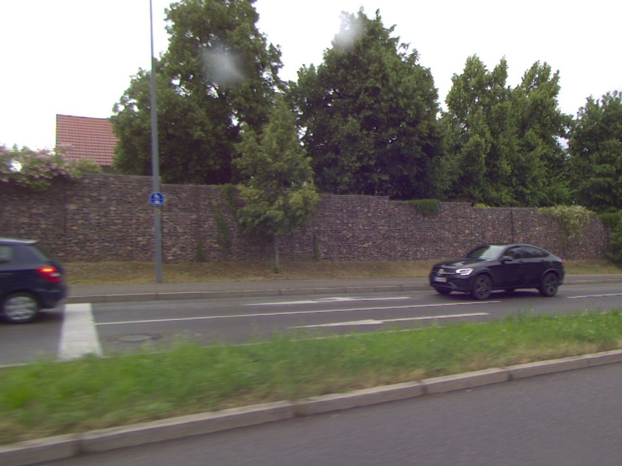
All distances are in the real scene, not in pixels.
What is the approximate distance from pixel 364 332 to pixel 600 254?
27815mm

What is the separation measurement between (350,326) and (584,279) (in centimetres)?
1617

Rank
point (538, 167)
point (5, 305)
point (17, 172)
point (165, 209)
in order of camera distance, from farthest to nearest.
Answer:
point (538, 167) → point (165, 209) → point (17, 172) → point (5, 305)

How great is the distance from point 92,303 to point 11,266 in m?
2.32

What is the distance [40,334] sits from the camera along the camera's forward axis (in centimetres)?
804

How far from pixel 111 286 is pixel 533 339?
10869 millimetres

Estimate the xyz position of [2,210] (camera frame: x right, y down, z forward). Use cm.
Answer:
(-964, -65, 1716)

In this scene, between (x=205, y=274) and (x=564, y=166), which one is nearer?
(x=205, y=274)

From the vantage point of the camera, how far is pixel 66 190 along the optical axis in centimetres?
1780

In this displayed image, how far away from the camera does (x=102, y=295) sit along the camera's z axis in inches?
494

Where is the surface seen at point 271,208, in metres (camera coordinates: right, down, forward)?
(-1.33, -0.80, 17.68)

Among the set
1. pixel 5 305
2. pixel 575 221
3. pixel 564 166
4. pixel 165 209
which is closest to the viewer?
pixel 5 305

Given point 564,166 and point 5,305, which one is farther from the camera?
point 564,166

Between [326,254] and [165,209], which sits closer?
[165,209]

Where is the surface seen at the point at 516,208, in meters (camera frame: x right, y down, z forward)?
(11.49, -1.33, 26.63)

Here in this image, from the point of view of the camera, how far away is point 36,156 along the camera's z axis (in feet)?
57.1

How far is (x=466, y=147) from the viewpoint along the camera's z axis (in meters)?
27.9

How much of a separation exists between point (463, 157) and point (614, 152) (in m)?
12.6

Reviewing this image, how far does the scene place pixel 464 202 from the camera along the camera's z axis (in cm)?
2508

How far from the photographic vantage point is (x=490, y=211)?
84.9 ft

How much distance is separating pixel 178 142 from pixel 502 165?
18841 mm

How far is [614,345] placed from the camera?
6.33m

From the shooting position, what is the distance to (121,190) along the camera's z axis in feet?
60.9
